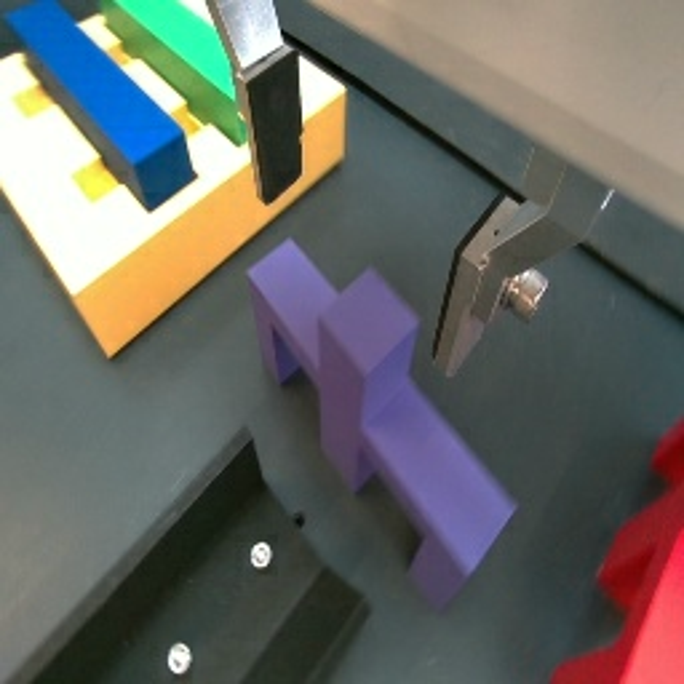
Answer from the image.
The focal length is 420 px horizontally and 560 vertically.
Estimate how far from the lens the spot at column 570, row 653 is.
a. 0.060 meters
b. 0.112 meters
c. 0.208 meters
c

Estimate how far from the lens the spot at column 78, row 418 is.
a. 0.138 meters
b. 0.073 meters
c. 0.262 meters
c

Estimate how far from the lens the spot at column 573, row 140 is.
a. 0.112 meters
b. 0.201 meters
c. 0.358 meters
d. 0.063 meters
d

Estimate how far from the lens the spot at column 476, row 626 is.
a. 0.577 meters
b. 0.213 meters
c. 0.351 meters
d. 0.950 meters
b

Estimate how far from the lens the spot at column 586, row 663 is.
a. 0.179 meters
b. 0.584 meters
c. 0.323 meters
a

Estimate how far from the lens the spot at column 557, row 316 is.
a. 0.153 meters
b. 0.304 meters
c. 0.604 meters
b

